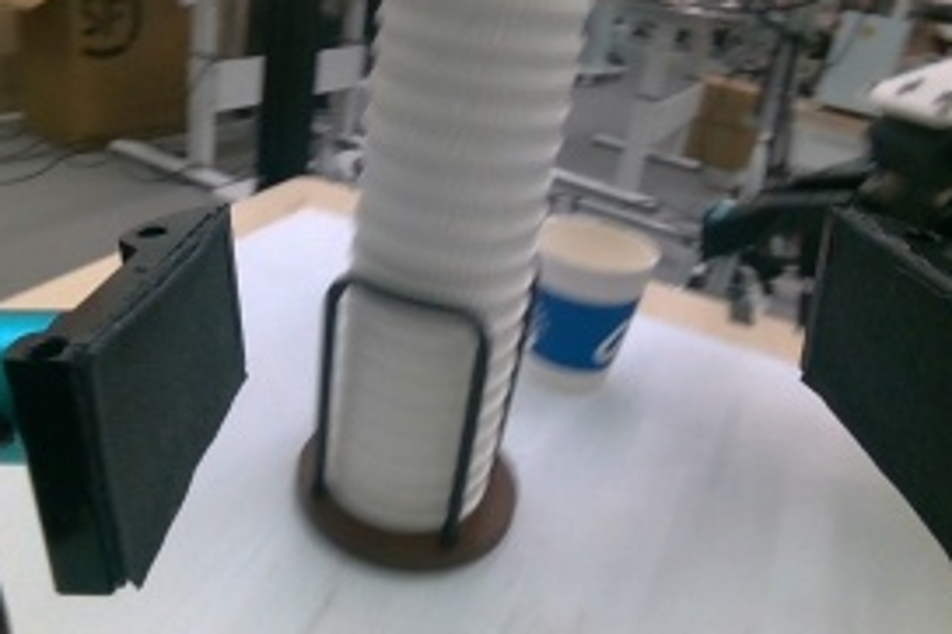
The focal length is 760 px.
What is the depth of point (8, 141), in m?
2.374
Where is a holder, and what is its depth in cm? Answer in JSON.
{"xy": [442, 548], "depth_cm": 32.9}
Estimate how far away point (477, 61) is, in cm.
25.9
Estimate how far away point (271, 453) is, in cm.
38.5
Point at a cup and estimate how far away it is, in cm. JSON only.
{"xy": [596, 257], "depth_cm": 45.8}
